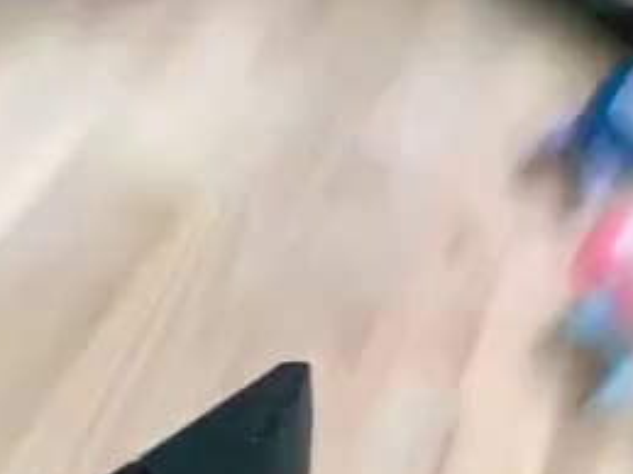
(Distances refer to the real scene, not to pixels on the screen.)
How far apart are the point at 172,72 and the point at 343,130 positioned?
3.31 inches

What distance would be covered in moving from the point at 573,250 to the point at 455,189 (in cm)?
7.3

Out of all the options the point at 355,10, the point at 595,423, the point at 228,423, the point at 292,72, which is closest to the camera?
the point at 228,423

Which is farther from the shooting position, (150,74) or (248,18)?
(248,18)

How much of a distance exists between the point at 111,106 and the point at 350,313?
0.437ft

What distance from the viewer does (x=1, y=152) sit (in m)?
0.32

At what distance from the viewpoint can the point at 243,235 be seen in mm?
337

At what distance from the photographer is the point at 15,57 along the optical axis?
34.0 centimetres

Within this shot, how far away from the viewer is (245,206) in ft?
1.13

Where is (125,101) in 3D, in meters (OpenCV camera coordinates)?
(-0.080, -0.058, 0.349)

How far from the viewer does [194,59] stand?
0.38 m

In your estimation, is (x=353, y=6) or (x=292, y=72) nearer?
(x=292, y=72)

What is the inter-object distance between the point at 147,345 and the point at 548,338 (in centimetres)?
18.9

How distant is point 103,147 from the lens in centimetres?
33.4

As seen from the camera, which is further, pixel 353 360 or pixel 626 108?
pixel 626 108

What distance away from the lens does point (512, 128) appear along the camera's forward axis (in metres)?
0.44

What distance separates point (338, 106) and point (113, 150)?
11.6 centimetres

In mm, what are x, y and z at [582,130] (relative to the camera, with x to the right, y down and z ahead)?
(158, -63, 457)

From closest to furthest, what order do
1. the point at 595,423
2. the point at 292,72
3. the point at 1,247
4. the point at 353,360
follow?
the point at 1,247
the point at 353,360
the point at 595,423
the point at 292,72

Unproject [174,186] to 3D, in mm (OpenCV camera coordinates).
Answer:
(-57, -21, 336)

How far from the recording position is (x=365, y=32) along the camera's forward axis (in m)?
0.43

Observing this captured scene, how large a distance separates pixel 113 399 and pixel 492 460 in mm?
155

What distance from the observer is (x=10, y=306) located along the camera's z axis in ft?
0.94
